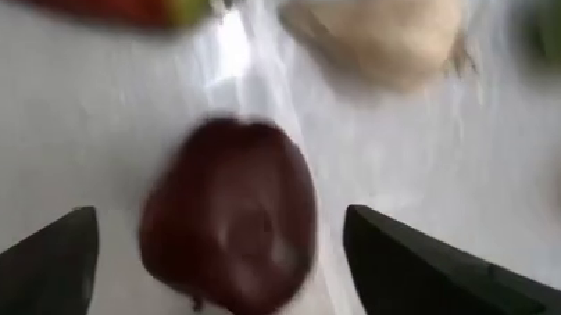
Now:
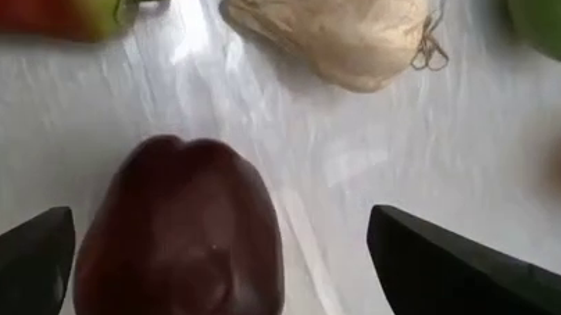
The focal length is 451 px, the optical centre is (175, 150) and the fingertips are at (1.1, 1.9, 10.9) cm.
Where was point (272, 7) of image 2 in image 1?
[324, 16]
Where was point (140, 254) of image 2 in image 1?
[197, 207]
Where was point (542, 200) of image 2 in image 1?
out of view
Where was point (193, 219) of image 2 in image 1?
[246, 183]
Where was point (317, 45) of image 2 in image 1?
[360, 50]
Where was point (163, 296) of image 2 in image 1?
[213, 239]
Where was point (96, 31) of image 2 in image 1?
[176, 22]
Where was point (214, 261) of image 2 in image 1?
[259, 217]
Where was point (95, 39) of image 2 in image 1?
[172, 27]
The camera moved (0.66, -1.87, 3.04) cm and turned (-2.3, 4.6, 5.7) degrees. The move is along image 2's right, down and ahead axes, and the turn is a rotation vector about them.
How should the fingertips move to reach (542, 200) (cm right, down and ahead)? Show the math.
Match in image 1: out of view, so can't triangulate
Depth by eye: about 19.9 cm
Right of the camera: about 16.4 cm
Down from the camera: about 2.2 cm
Offset = (right, down, depth) - fingertips = (16.4, 2.2, 19.9) - (1.1, 1.9, 10.9) = (15.3, 0.3, 9.0) cm
Between the fingers? no
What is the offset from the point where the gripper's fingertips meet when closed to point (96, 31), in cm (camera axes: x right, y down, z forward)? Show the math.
Match in image 1: (176, 22)
Lens distortion: small
With the camera's turn undone = (176, 22) rotated by (2.3, -4.6, -5.7) degrees = (126, 4)
Parallax in x = 126 - 96 = 30 px
Pixels from centre = 126 - 175 = -49 px
Depth = (focal length * move right - pixels from centre * move ahead) / parallax = (451 * 0.66 - (-49) * 3.04) / 30 = (297.66 - (-148.96)) / 30 = 446.62 / 30 = 14.9 cm
Right of the camera = (x - centre x) * depth / focal length = (96 - 175) * 14.9 / 451 = -2.6 cm
Down from the camera = (y - centre y) * depth / focal length = (31 - 150) * 14.9 / 451 = -3.9 cm
Offset = (right, down, depth) - fingertips = (-2.6, -3.9, 14.9) - (1.1, 1.9, 10.9) = (-3.7, -5.8, 4.0) cm
Between the fingers? no
